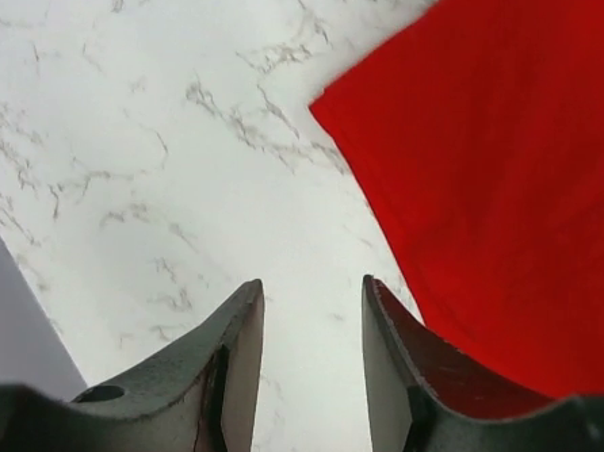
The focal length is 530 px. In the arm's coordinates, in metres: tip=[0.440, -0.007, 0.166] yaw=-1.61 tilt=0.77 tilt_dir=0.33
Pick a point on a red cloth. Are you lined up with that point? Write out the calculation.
Red cloth: pixel (539, 141)
Where the gripper would land if it went straight down: (405, 214)
Offset right in the picture ≈ 0.065 m
Offset up in the picture ≈ 0.040 m
Picture right, in the arm's axes = (cos(yaw), sin(yaw)) = (cos(-1.61), sin(-1.61)) = (-0.039, -0.999)
Picture up, in the arm's axes = (-sin(yaw), cos(yaw)) = (0.999, -0.039)
Move = offset right · picture right + offset up · picture up = 0.065 · (-0.039, -0.999) + 0.040 · (0.999, -0.039) = (0.037, -0.066) m
Target = tip + move = (0.440, -0.007) + (0.037, -0.066) = (0.477, -0.073) m
Length of the move = √(0.037² + (-0.066)²) = 0.076 m
Lined up (within 0.02 m)? 0.076 ≥ 0.02, so no
